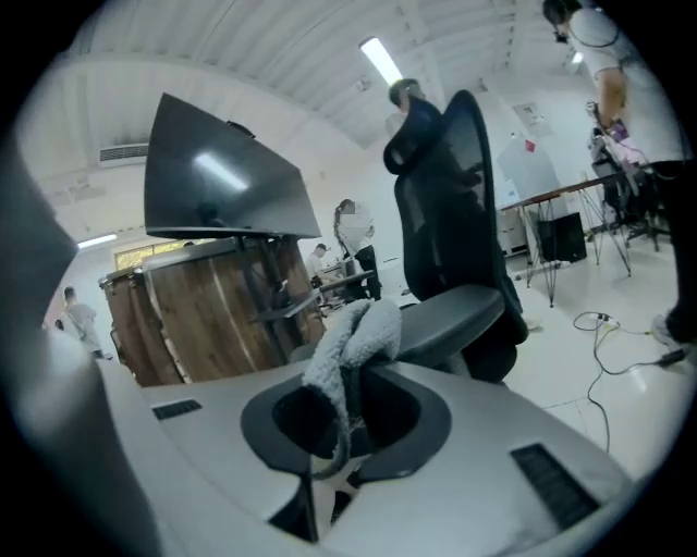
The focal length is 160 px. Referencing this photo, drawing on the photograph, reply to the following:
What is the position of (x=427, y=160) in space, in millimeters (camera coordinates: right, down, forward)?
(240, -354, 410)

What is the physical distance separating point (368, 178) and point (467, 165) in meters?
3.004

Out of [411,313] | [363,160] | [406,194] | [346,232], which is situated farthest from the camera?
[363,160]

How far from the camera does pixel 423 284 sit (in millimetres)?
562

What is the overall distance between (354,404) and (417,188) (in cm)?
60.3

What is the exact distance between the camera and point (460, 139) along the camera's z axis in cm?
26.7

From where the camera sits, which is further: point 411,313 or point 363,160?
point 363,160

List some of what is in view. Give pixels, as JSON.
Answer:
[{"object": "cloth", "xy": [354, 332]}]

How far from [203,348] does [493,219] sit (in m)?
1.223

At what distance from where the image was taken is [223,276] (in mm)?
812

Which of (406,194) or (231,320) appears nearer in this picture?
(406,194)

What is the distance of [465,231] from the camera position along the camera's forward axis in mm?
319

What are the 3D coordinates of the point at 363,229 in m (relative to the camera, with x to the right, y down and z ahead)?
(0.193, -0.627, 2.105)

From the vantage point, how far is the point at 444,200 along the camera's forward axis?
37.5 centimetres

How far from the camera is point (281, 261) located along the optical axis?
109.7 cm

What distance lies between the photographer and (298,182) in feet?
4.326

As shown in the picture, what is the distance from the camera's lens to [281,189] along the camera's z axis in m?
1.026

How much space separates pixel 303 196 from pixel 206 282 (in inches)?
39.57
